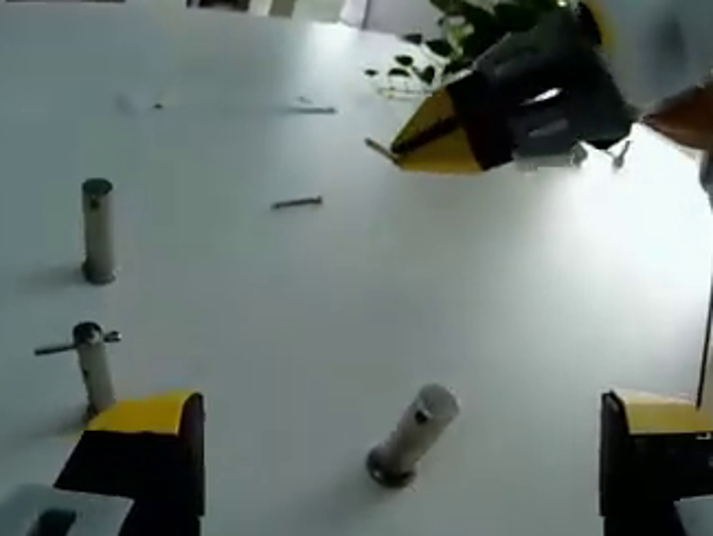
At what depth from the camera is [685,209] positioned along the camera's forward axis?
83.5cm

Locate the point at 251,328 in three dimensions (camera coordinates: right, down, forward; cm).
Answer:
(-6.5, 3.8, 28.1)

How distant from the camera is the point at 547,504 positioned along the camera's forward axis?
0.758ft

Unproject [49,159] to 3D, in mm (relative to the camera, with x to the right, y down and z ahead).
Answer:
(-272, -82, 335)

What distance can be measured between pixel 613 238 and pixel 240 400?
536 mm

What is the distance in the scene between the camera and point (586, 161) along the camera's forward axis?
2.772ft

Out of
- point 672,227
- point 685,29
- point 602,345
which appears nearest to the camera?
point 685,29

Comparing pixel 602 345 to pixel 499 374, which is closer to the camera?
pixel 499 374

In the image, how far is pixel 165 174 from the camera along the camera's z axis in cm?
37.6

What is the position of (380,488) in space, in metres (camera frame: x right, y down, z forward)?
(0.010, 0.115, 0.221)

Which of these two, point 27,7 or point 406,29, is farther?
point 406,29

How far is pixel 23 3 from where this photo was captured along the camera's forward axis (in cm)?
64.2

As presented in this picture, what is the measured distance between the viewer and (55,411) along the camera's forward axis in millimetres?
190

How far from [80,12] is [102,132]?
530mm

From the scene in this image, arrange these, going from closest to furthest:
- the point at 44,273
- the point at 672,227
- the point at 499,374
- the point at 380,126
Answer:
the point at 44,273 → the point at 499,374 → the point at 380,126 → the point at 672,227

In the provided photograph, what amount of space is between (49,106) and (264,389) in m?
0.390

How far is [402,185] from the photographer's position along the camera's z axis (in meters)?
0.498

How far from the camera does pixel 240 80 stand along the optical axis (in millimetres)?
611

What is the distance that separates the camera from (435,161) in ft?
0.801

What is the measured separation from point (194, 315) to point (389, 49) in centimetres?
105.0

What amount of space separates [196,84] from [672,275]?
69.7cm

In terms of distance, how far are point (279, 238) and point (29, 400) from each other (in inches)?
8.88

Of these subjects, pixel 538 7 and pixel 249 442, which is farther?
pixel 538 7
